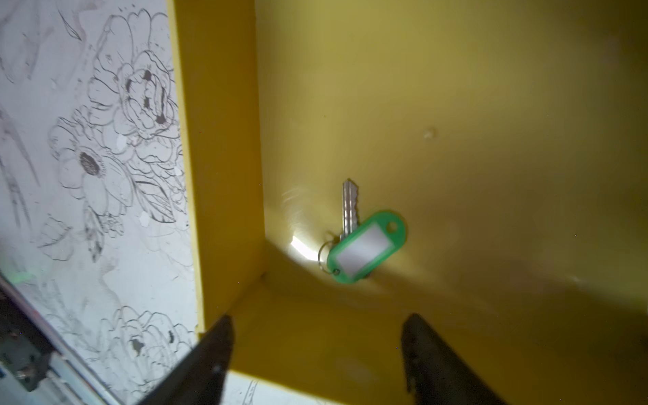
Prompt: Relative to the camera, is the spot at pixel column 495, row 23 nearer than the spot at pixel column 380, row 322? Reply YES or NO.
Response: YES

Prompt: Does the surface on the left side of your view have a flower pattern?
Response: Yes, it does.

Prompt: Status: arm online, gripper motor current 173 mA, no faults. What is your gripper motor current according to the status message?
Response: 173 mA

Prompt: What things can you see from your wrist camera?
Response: A key with a green tag, a yellow box, a floral surface and dark gripper tips.

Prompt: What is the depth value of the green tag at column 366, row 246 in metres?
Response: 0.128

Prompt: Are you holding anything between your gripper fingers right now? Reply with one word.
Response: No

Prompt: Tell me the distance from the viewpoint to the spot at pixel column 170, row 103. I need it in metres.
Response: 0.154

